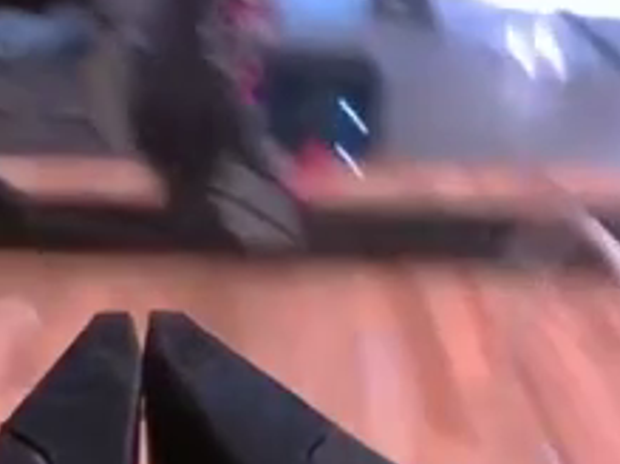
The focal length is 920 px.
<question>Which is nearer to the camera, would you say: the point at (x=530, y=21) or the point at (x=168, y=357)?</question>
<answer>The point at (x=168, y=357)</answer>
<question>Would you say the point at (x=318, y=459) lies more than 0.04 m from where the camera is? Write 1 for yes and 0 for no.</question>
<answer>1</answer>
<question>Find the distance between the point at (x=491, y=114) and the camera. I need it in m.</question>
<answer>3.309 m</answer>
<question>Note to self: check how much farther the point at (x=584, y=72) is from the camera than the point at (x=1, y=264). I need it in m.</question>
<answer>3.007 m</answer>
